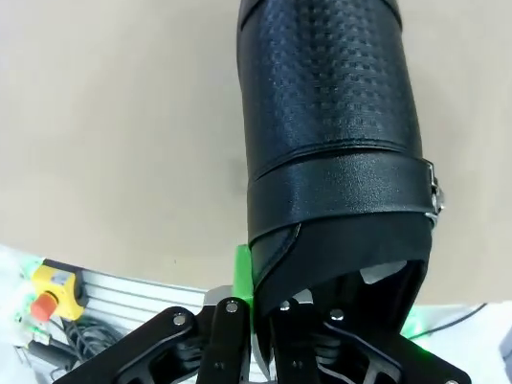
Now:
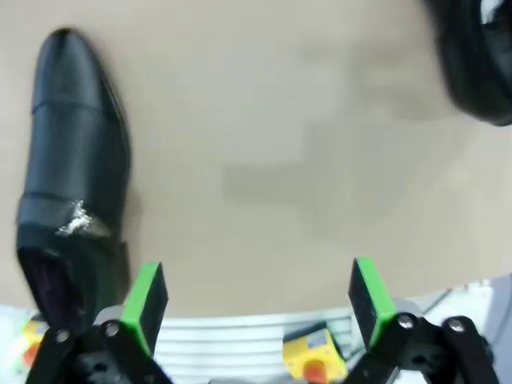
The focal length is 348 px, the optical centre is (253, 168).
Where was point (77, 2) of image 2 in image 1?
out of view
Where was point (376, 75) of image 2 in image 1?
out of view
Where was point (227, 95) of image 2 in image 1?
[416, 73]
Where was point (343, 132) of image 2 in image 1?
[501, 141]
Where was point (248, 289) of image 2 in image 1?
hidden
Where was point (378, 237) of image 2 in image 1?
[492, 244]
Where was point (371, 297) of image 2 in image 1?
on the gripper
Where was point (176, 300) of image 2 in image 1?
hidden
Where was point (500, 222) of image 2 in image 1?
out of view
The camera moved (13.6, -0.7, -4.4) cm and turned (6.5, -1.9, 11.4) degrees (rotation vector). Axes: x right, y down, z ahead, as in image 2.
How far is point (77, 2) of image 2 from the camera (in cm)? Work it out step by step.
In image 1: out of view, so can't triangulate
Depth ~ 26.4 cm
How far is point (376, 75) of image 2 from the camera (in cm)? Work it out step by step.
In image 1: out of view, so can't triangulate
Depth ~ 26.6 cm
